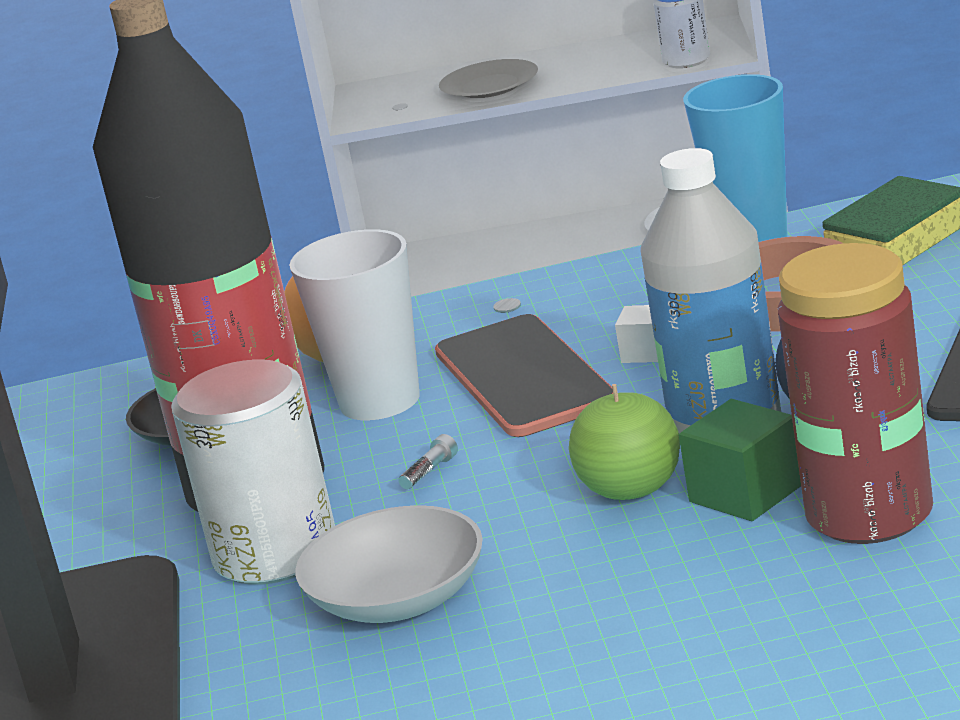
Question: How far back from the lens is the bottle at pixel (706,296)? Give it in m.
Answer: approx. 1.35 meters

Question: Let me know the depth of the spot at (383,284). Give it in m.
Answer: approx. 1.46 meters

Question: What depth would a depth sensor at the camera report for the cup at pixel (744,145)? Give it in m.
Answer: approx. 1.58 meters

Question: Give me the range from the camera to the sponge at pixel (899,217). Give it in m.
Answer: approx. 1.57 meters

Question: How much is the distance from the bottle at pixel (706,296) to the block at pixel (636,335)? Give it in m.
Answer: approx. 0.16 meters

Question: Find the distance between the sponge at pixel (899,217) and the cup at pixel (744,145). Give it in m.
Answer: approx. 0.11 meters

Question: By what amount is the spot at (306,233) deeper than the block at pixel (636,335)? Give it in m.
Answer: approx. 2.27 meters

